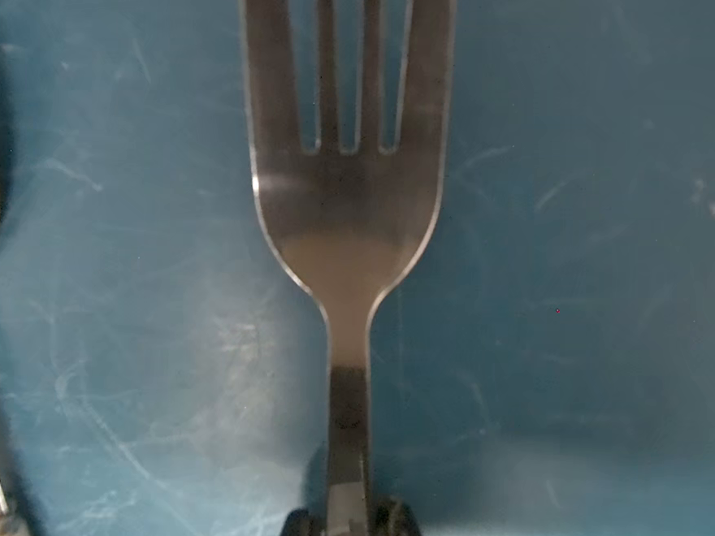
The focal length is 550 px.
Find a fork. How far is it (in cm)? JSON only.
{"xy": [348, 204], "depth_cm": 7.9}
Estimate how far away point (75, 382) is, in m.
0.098
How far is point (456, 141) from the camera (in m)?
0.079
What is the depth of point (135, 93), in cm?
8.1
